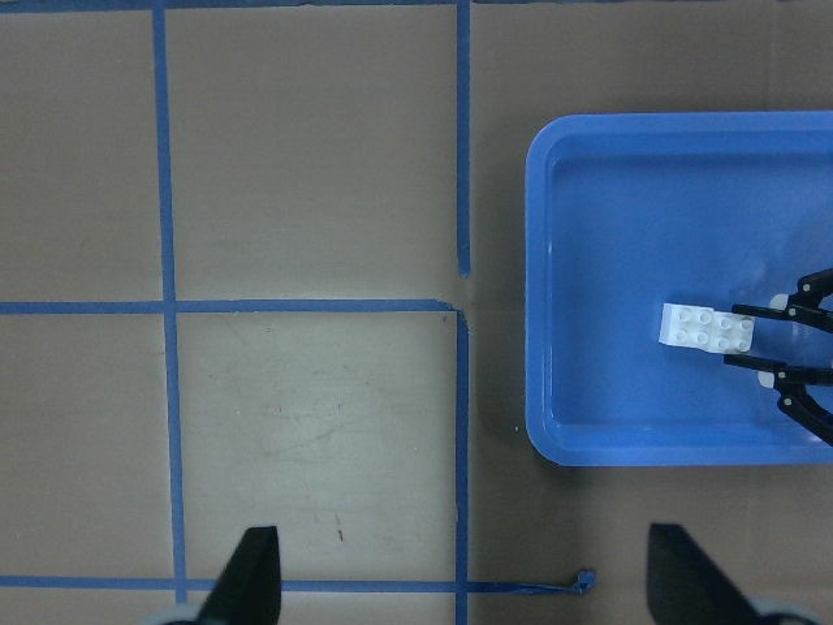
The real-world length of the block at (x=708, y=330) comes to approximately 0.069 m.
The block at (x=708, y=330) is approximately 0.033 m in width.
The z-distance from the camera to the tray at (x=600, y=194) is 0.479 m.
